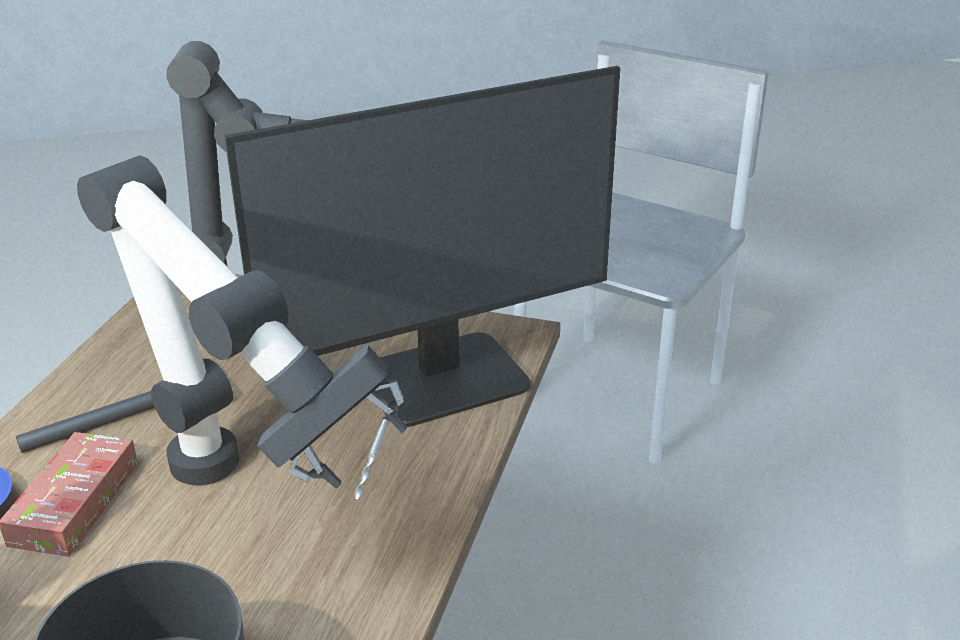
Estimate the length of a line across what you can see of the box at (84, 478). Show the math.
Actual size ≈ 18.3 cm
Endpoints: (25, 549), (118, 438)
Size in pixels = √((118 − 25)² + (549 − 438)²) = 145 px
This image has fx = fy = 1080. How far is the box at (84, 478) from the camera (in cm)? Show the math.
Distance = focal length × actual size ÷ size in pixels = 1080 × 18.3 ÷ 145 = 136.3 cm
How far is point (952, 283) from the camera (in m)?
3.30
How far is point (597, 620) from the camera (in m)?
2.18
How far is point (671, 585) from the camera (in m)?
2.26
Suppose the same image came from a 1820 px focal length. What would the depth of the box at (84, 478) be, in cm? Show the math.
Distance = focal length × actual size ÷ size in pixels = 1820 × 18.3 ÷ 145 = 229.7 cm
